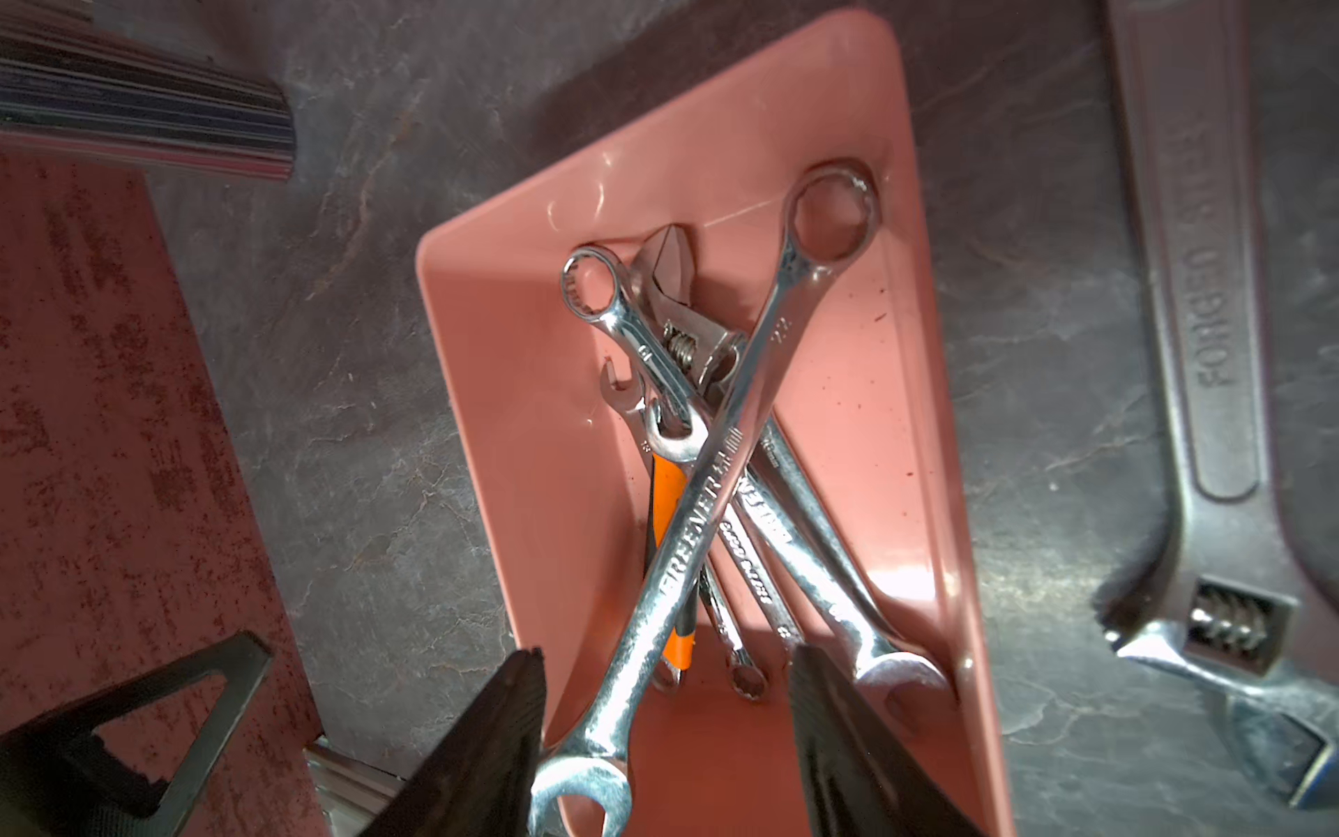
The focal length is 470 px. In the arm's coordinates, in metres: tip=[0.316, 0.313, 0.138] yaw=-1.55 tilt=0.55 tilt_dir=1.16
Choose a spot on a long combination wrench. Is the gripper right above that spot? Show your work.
Long combination wrench: at (723, 463)
Where the gripper would land: (804, 476)
Error right in the picture ~ -0.023 m
Error up in the picture ~ 0.012 m
Picture right, in the arm's axes = (cos(yaw), sin(yaw)) = (cos(-1.55), sin(-1.55)) = (0.021, -1.000)
Picture up, in the arm's axes = (-sin(yaw), cos(yaw)) = (1.000, 0.021)
Move = error right * picture right + error up * picture up = -0.023 * (0.021, -1.000) + 0.012 * (1.000, 0.021) = (0.012, 0.023) m
Goal = tip + move = (0.316, 0.313) + (0.012, 0.023) = (0.328, 0.336) m
Length of the move = sqrt(0.012**2 + 0.023**2) = 0.026 m
Lined up (within 0.02 m)? 0.026 >= 0.02, so no
